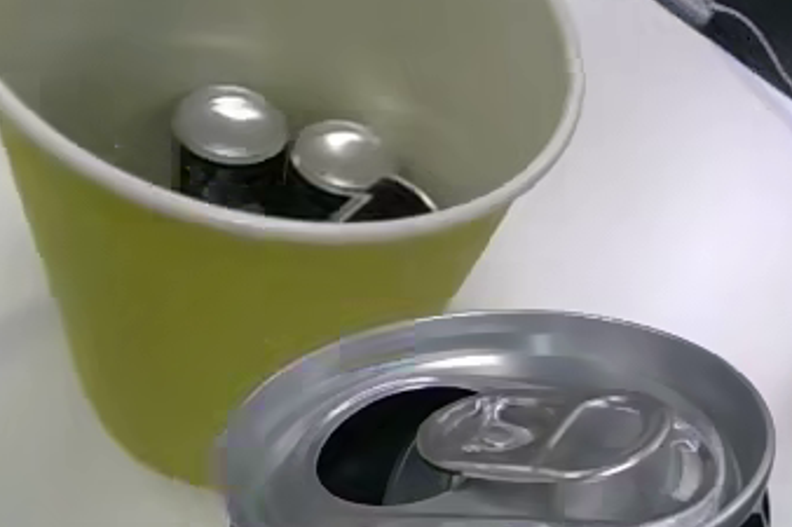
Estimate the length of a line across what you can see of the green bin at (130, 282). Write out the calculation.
Actual span ~ 20.2 cm
Edges: (20, 196), (560, 1)
Apparent span = sqrt((560 - 20)**2 + (196 - 1)**2) = 574 px
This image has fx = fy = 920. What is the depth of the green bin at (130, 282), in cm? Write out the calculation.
Depth = focal length * actual span / apparent span = 920 * 20.2 / 574 = 32.4 cm
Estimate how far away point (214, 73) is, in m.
0.42
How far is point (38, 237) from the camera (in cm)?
32.4
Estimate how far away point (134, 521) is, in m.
0.42
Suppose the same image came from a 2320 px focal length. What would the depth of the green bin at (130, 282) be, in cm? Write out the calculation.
Depth = focal length * actual span / apparent span = 2320 * 20.2 / 574 = 81.6 cm
